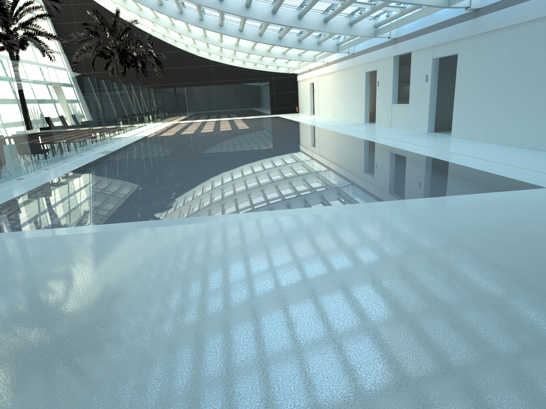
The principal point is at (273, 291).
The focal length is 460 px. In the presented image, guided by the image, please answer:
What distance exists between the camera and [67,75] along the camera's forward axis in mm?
15677

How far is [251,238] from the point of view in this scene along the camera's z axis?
16.7 ft

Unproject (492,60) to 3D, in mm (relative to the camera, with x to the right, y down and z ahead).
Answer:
(5471, -5727, 11564)

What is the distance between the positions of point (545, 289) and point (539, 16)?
9280 millimetres

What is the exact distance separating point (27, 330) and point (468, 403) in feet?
9.40

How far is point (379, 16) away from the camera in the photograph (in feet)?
56.5

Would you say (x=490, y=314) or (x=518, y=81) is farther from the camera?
(x=518, y=81)

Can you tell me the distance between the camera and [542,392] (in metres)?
2.28

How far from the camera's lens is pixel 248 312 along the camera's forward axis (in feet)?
10.9

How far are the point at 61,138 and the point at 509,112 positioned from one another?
41.7ft

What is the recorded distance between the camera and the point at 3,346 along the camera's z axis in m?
3.06

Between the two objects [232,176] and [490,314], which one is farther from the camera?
[232,176]

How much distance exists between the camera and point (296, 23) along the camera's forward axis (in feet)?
55.7

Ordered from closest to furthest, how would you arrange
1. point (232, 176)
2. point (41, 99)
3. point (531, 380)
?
point (531, 380) < point (232, 176) < point (41, 99)

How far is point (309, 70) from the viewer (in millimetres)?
34707

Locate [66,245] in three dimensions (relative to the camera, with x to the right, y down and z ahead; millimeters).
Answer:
(-2343, -520, 5286)

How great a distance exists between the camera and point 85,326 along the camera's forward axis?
328 cm

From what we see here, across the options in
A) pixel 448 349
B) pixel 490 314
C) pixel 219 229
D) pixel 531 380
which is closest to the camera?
pixel 531 380

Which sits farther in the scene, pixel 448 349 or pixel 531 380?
pixel 448 349

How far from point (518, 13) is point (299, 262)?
10020 mm

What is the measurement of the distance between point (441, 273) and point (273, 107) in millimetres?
40775

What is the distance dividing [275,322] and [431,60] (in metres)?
14.9

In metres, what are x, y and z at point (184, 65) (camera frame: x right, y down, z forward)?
(-7.45, -19.03, 39.25)
